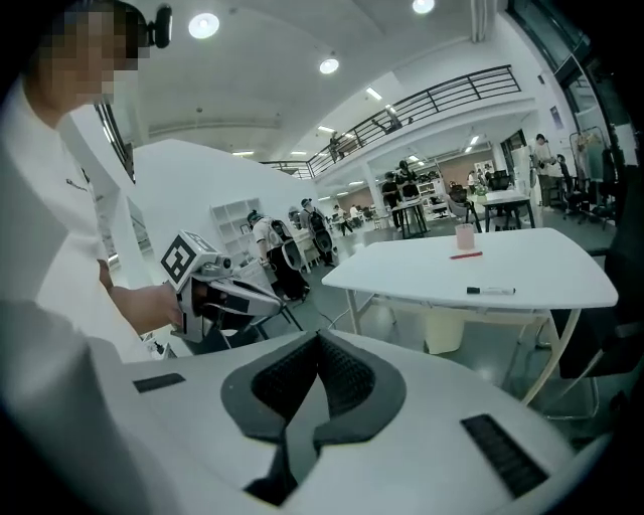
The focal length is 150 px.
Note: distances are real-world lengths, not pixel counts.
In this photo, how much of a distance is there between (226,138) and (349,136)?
14.325ft

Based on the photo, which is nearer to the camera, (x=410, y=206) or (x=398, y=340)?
(x=398, y=340)

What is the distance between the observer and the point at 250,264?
2383 millimetres

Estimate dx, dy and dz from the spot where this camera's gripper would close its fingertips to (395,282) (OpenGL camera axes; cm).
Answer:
(30.0, -5.6, -43.5)

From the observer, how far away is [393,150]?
3.798 metres

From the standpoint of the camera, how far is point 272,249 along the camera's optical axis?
2.033 meters

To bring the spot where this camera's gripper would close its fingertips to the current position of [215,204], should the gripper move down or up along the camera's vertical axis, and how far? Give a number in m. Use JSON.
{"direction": "up", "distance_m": 0.891}

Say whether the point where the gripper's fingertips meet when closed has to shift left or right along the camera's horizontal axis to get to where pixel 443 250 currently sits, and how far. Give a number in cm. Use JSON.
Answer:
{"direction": "right", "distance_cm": 60.4}

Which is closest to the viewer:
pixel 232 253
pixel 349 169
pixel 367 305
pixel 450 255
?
pixel 450 255

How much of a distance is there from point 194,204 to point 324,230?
2.612m

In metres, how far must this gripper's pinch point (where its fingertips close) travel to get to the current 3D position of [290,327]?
1.919

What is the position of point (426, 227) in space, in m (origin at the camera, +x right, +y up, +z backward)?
(2.456, 0.598, -3.058)

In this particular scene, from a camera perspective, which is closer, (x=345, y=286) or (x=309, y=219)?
(x=345, y=286)

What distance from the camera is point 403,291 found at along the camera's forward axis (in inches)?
18.74

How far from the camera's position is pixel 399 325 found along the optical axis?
1197 mm

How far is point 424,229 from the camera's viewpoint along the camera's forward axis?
3141mm

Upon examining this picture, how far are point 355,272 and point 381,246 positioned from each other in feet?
1.229

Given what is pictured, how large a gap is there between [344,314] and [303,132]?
20.226ft

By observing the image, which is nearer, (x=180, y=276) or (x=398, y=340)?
(x=180, y=276)

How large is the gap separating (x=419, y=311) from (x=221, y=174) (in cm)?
340.4

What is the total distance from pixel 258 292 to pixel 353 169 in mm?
5527

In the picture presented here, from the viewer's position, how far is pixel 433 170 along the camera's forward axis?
368.2 cm

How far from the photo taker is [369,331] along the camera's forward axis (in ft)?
4.206

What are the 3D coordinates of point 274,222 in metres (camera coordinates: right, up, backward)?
(-0.633, 0.434, -2.057)

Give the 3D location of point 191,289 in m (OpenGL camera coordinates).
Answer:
(-0.172, -0.048, -0.167)

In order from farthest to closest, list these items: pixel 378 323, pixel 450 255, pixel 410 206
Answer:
pixel 410 206, pixel 378 323, pixel 450 255

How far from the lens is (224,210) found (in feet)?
7.813
